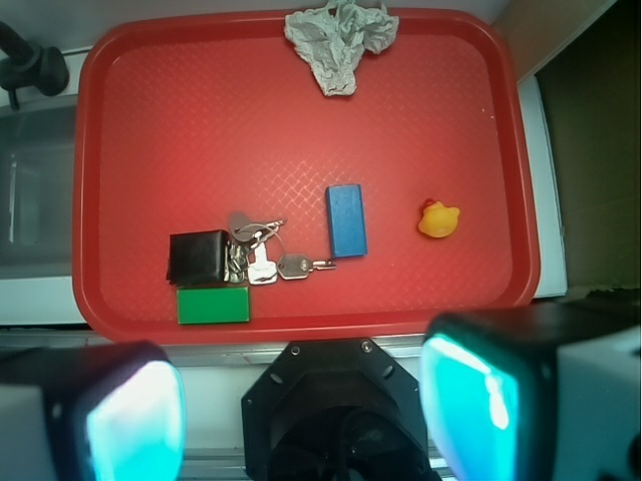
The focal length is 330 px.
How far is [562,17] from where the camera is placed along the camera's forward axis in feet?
0.743

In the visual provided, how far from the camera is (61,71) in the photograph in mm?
302

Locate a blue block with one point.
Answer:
[346,219]

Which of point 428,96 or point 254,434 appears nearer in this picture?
point 254,434

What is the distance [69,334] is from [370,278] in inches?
10.97

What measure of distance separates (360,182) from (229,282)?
147mm

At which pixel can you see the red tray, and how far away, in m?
(201, 111), 0.305 m

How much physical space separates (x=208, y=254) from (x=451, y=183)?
22.8 centimetres

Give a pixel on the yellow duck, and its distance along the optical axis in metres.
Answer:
(440, 217), 0.278 metres

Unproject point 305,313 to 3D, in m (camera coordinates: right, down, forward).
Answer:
(0.000, 0.060, 0.292)

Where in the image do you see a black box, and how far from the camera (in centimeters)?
(199, 256), 27.5 centimeters

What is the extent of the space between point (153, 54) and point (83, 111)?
3.41 inches

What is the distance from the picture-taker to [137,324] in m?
0.286

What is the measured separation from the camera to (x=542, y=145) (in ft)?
1.002

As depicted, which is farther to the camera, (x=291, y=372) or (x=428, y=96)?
(x=428, y=96)

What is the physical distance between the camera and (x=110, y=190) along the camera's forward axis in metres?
0.298

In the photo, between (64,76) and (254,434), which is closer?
(254,434)

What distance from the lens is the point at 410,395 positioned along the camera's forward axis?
0.860 ft

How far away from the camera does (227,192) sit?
0.982 ft

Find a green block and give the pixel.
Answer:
(212, 305)

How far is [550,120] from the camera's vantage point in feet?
0.987

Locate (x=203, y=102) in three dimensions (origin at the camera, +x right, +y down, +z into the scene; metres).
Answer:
(-0.096, -0.134, 0.306)
